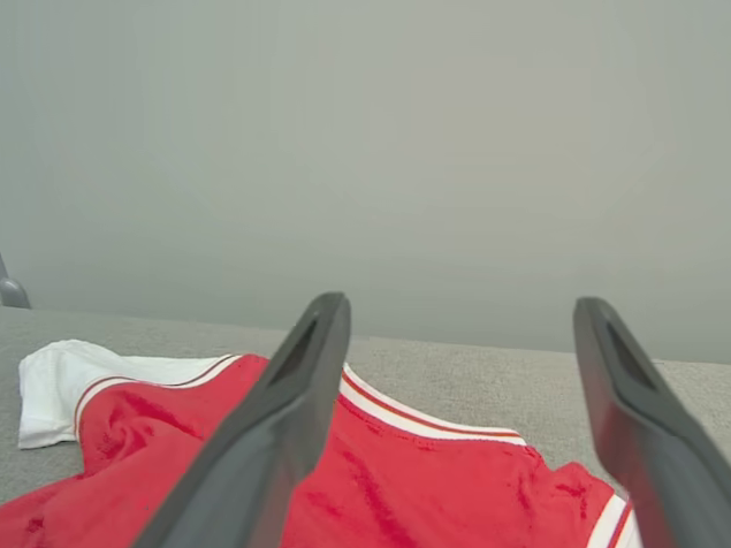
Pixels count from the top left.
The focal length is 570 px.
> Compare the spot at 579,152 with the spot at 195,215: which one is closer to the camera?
the spot at 579,152
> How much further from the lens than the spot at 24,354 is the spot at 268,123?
16.0cm
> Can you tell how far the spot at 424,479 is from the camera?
30.4cm
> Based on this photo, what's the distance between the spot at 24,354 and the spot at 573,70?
49.3cm
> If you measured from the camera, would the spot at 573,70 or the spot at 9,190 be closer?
the spot at 573,70
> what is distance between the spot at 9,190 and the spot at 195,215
25.6cm
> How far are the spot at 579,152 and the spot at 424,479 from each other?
35.0cm
